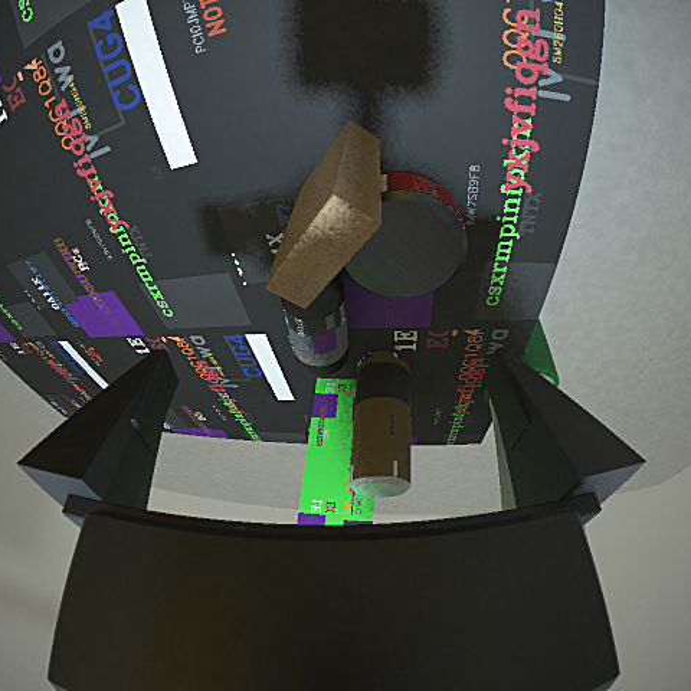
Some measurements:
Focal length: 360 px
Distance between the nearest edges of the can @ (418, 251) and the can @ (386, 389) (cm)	9.7
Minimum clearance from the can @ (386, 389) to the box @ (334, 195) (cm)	16.2
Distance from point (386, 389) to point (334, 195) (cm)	22.4
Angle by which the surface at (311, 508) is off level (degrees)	90
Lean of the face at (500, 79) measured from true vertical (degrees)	90
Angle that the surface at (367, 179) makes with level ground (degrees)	90
